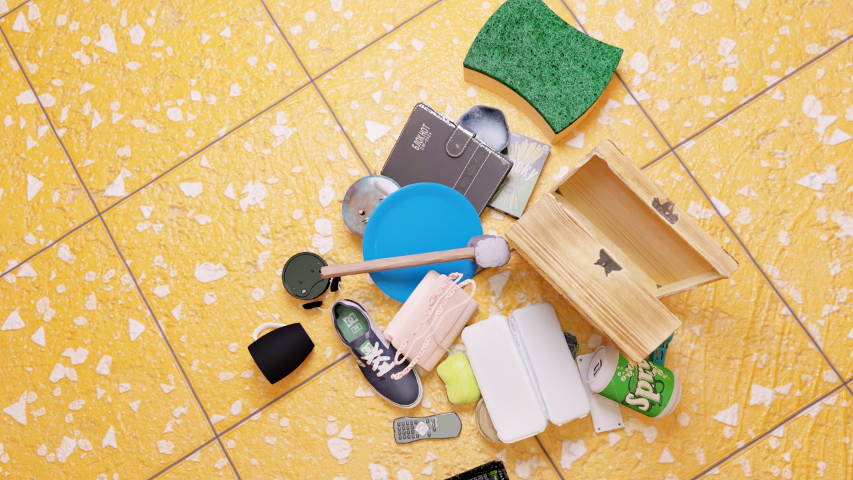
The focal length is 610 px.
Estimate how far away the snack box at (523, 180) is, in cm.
114.4
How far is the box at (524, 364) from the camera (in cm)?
103.9
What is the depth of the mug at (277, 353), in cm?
111.5
